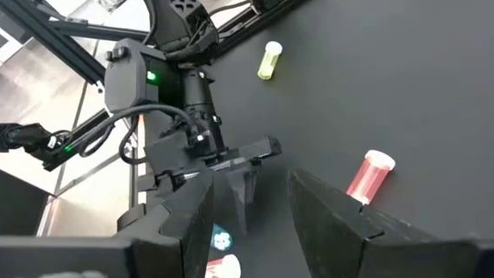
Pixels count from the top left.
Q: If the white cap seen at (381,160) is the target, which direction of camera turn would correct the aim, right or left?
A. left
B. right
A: B
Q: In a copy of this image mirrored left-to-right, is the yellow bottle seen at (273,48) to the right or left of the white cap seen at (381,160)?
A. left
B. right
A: B
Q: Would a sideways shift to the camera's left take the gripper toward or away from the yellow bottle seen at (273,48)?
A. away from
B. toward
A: A
